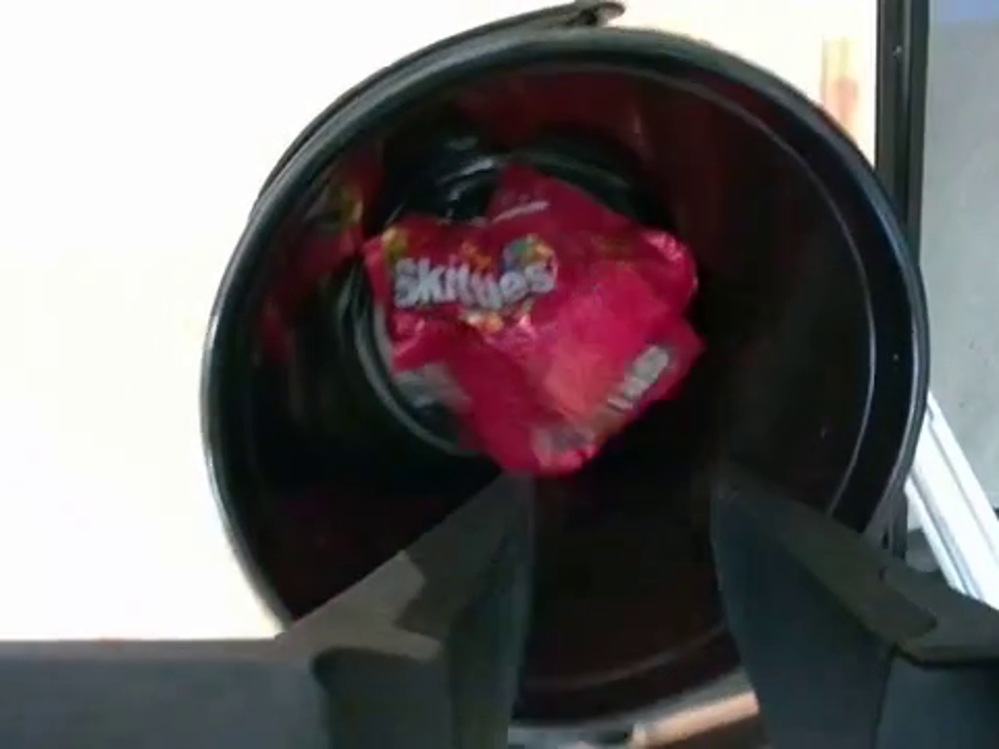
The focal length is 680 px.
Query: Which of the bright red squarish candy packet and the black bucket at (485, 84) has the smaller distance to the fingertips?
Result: The black bucket.
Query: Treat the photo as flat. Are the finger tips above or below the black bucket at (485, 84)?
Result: Below.
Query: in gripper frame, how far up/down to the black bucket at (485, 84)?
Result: 6.3 cm up.
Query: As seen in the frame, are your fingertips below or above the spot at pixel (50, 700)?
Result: Above.
